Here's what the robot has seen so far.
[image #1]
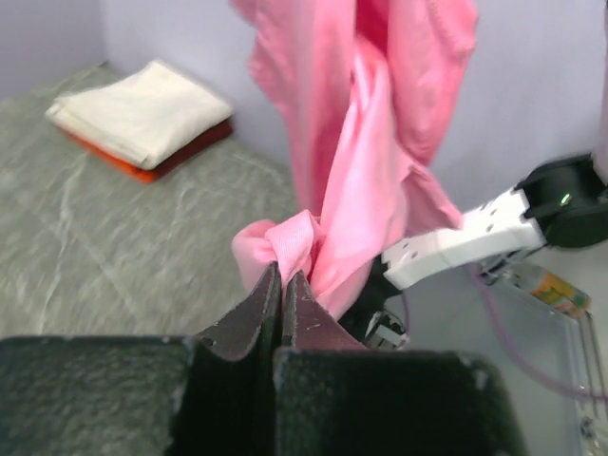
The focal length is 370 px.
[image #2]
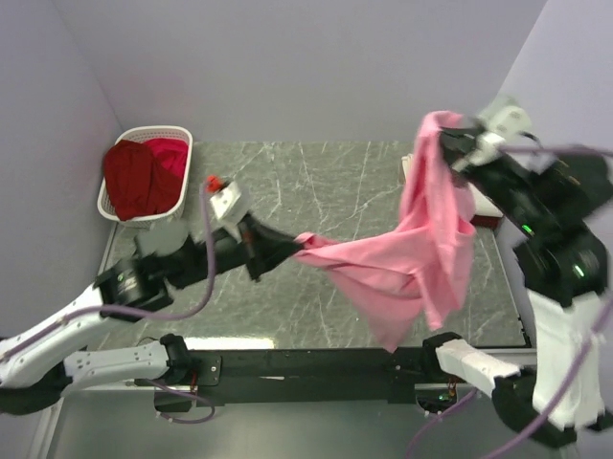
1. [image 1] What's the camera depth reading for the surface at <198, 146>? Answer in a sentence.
I'd say 0.751 meters.
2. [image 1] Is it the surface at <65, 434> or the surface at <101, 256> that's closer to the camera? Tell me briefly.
Going with the surface at <65, 434>.
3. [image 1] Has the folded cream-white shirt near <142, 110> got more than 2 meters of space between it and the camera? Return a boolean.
False
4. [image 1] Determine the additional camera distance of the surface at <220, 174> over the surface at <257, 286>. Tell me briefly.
0.635 meters more distance.
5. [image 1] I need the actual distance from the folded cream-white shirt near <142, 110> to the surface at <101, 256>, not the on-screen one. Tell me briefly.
Roughly 0.303 meters.
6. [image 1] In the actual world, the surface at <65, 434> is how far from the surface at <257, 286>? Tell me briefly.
Close to 0.090 meters.
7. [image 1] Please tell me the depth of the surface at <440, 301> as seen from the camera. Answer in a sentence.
The depth is 0.747 meters.
